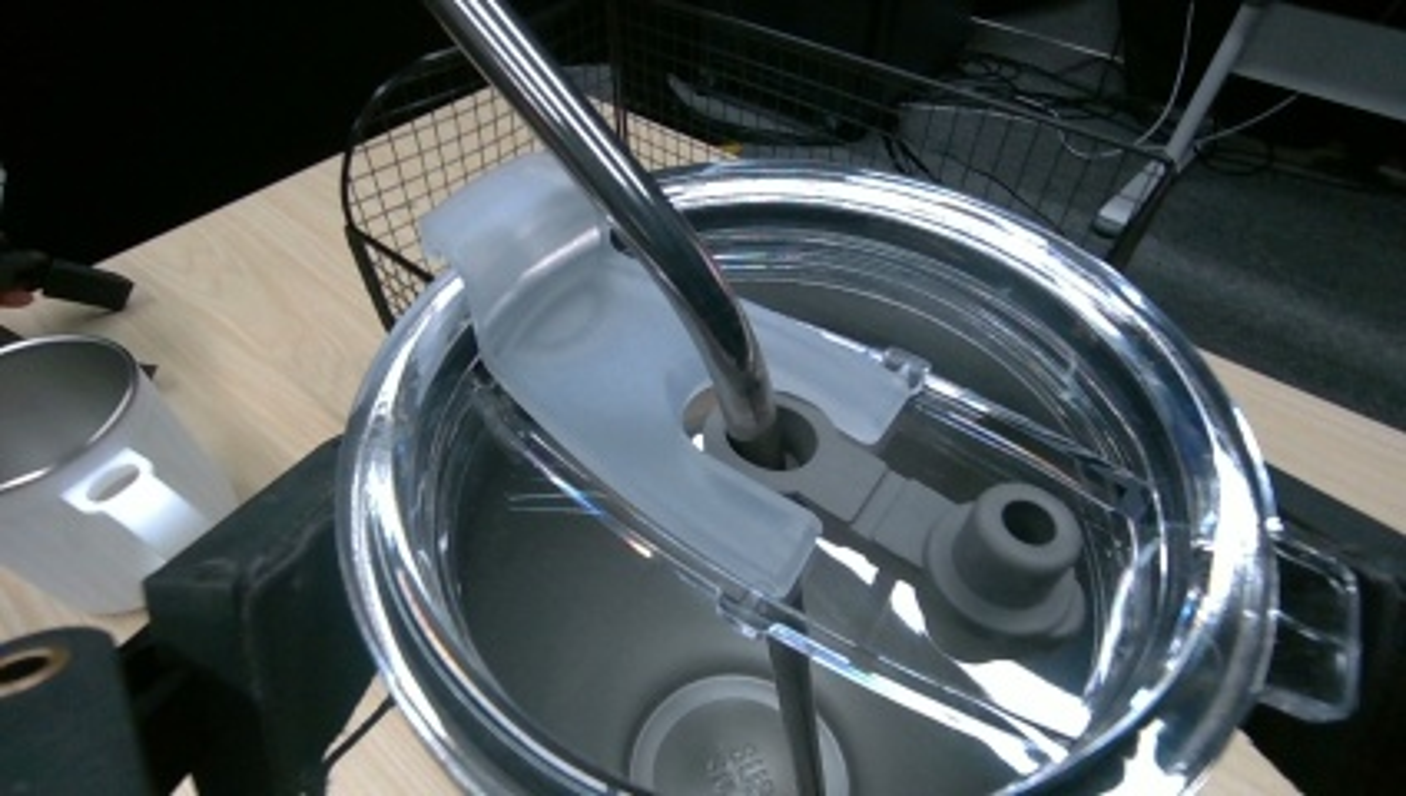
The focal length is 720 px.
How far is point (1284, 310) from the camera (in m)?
1.412
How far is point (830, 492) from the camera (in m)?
0.069
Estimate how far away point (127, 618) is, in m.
0.323
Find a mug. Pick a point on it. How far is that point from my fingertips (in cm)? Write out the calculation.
Where the fingertips would meet: pixel (758, 439), depth ≈ 11.2 cm
Mug: pixel (114, 489), depth ≈ 27.6 cm
Ahead = object depth - fingertip depth = 27.6 - 11.2 = 16.4 cm
Right of the fingertips ≈ -23.6 cm
Down from the fingertips ≈ 2.9 cm
Total distance = sqrt(ahead^2 + right^2 + down^2) = sqrt(16.4^2 + (-23.6)^2 + 2.9^2) = 28.9 cm
